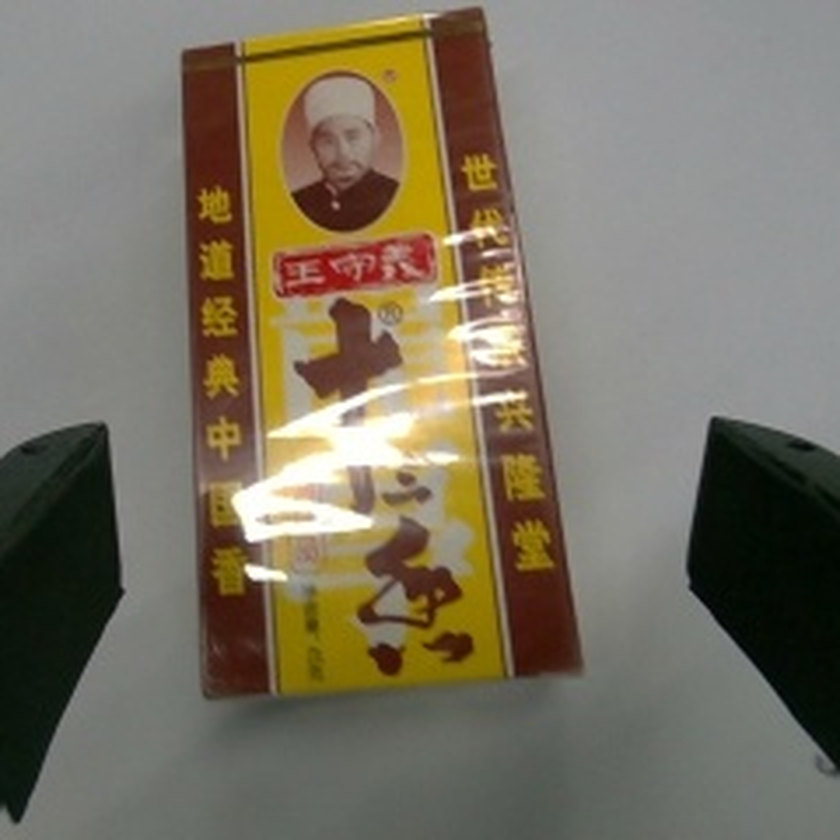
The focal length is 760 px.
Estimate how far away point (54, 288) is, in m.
0.162
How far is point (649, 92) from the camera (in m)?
0.158
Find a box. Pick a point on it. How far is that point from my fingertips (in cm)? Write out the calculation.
Where the fingertips would meet: at (391, 470), depth ≈ 11.4 cm
Box: at (383, 558), depth ≈ 11.8 cm
Ahead = object depth − fingertip depth = 11.8 − 11.4 = 0.4 cm
Right of the fingertips ≈ -0.1 cm
Down from the fingertips ≈ 1.4 cm
Total distance = √(ahead² + right² + down²) = √(0.4² + (-0.1)² + 1.4²) = 1.5 cm
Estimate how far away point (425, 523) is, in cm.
11.9
